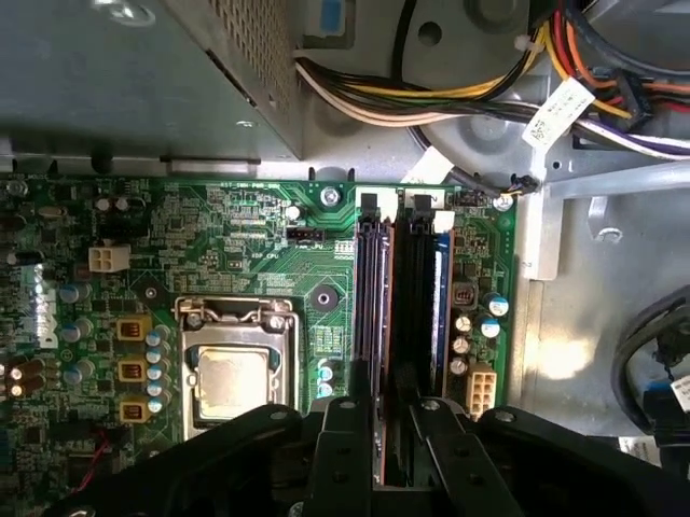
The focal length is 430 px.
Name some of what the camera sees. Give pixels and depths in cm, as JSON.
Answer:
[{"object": "white latches", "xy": [390, 203], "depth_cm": 16.8}, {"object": "processor socket", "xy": [232, 378], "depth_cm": 18.3}, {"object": "blue-edged stick", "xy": [441, 311], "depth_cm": 16.1}]

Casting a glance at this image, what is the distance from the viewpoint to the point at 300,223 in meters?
0.180

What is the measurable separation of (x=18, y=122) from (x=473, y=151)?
163 millimetres

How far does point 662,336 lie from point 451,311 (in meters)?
0.102

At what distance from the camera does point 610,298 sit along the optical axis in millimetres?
200

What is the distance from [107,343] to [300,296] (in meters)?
0.088

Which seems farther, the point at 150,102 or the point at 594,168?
the point at 594,168

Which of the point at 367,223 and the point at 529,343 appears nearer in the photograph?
the point at 367,223

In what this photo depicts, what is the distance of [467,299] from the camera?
176 millimetres

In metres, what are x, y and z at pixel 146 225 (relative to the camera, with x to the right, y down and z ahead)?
(-0.085, -0.016, 0.180)

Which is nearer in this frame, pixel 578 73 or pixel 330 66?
pixel 578 73

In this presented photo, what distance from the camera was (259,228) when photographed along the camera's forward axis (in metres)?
0.180

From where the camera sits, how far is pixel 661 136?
173 millimetres

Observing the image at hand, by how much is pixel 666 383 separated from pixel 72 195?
11.06 inches

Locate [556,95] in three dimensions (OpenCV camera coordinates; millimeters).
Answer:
(73, -58, 147)

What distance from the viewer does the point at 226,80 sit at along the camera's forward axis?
0.245 feet

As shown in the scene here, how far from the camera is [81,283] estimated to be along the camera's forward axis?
18.3 cm

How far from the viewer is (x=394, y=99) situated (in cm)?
17.1
